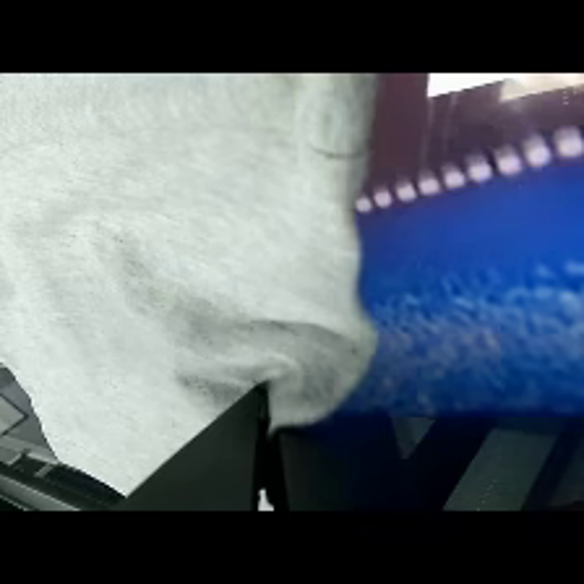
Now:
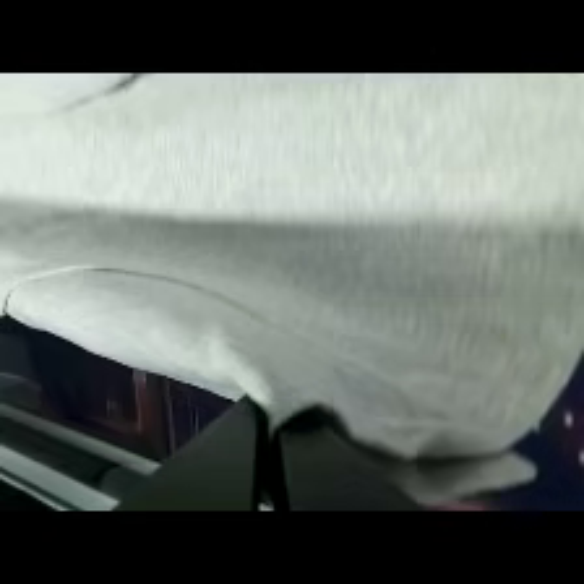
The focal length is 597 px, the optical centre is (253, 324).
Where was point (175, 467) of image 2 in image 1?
on the gripper
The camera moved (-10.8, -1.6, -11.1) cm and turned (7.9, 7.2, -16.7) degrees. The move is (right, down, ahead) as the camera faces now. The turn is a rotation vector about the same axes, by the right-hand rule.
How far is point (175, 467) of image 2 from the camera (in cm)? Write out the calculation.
In image 1: it moves with the camera, so can't triangulate
Depth by eye: about 14.1 cm
